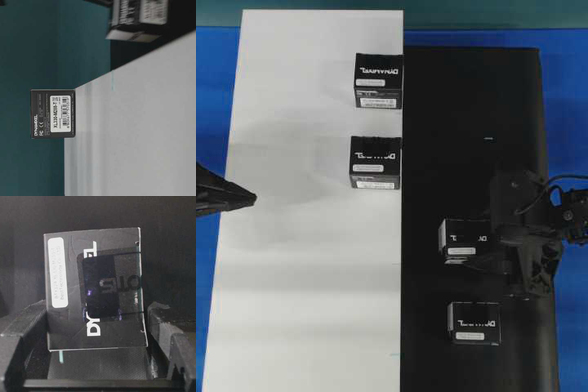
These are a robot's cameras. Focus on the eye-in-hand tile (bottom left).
(1) Quick one: how much further out is point [171, 279] than point [61, 245]? Measure in centimetres. Round it.
Solution: 6
(2) Tell me the distance from the camera to the box at [93, 277]. Measure in centimetres. Round it.
Solution: 12
(3) how much deeper in the frame is point [4, 246] than point [179, 351]
Measure in centimetres. Round it.
Solution: 10
(4) Depth reading at point [59, 229]? Measure in centimetres. Round it.
Solution: 19
(5) How far is the box at [93, 277] away from point [61, 245]? Measure in centimetres. Round it.
Solution: 2
(6) Tell me how far into the scene point [171, 296] sits, measured from the camera. Measure in centimetres. Round it.
Solution: 18
(7) Distance of point [193, 227] from the lens? Measure in centimetres. Round it.
Solution: 19
